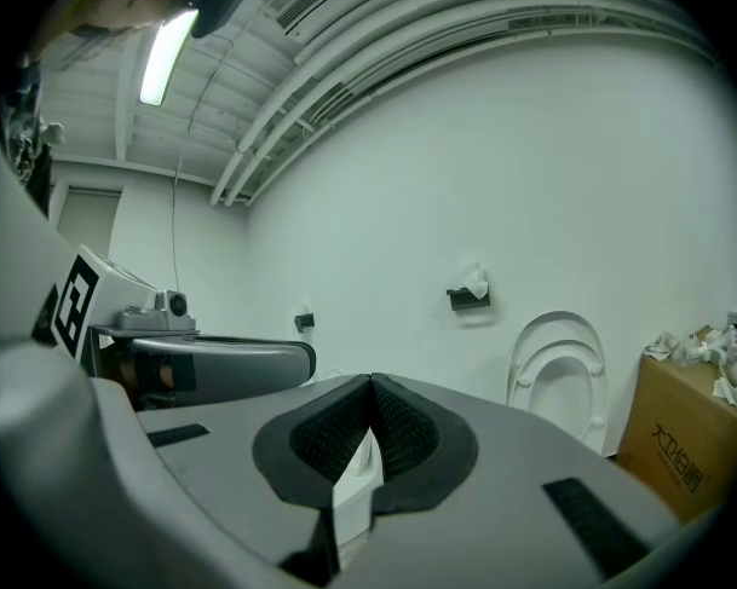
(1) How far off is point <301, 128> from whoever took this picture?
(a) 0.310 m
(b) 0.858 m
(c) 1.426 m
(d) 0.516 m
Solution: c
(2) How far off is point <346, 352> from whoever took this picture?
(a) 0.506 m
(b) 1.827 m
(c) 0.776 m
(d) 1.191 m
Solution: d
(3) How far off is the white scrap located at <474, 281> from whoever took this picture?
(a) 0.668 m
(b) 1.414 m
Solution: a
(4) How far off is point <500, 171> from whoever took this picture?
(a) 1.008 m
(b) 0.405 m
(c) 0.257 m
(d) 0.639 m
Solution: d
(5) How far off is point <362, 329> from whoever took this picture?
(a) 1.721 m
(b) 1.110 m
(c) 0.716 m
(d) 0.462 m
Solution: b
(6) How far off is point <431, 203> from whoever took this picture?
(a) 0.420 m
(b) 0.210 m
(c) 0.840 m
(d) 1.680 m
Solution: c
